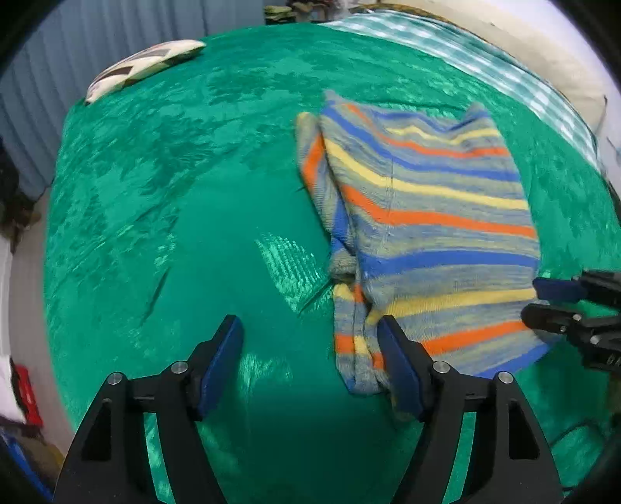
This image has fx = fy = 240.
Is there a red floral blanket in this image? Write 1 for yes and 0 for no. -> 0
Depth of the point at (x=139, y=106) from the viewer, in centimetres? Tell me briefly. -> Close to 27.8 centimetres.
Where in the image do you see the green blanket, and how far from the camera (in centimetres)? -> (x=194, y=194), 16.9 centimetres
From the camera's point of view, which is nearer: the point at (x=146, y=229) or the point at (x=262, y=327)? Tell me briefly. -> Going with the point at (x=262, y=327).
